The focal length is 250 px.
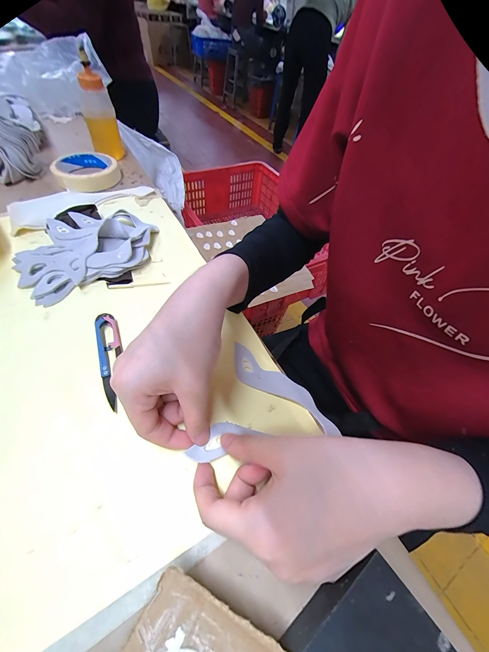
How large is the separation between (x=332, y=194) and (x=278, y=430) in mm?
248

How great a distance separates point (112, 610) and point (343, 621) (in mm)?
131

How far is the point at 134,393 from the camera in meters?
0.167

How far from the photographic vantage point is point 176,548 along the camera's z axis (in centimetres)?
16.8

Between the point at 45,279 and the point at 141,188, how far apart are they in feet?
0.765

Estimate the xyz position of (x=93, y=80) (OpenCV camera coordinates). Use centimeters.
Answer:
(-23.6, -38.3, 39.8)

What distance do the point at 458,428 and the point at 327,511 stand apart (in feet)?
0.501

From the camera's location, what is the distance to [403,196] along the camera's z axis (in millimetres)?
202

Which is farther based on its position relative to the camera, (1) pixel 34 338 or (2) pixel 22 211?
(2) pixel 22 211

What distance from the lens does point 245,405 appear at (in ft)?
0.751

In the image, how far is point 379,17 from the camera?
16.7 centimetres

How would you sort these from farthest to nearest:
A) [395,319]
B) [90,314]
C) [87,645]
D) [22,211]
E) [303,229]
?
1. [22,211]
2. [303,229]
3. [90,314]
4. [395,319]
5. [87,645]

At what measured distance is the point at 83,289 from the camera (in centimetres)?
28.7

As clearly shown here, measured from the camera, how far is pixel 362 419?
0.311 metres

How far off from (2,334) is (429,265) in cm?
39.4

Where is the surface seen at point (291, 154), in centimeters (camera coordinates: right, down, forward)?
(5.6, -20.3, 30.2)

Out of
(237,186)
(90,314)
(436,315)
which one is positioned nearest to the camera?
(436,315)

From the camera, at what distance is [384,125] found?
0.620 feet

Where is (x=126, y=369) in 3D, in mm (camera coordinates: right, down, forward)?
(-78, 29, 169)

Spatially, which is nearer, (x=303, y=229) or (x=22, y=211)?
(x=303, y=229)

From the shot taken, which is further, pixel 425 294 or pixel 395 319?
pixel 395 319

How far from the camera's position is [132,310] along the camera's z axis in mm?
297

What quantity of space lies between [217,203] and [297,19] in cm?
157.9
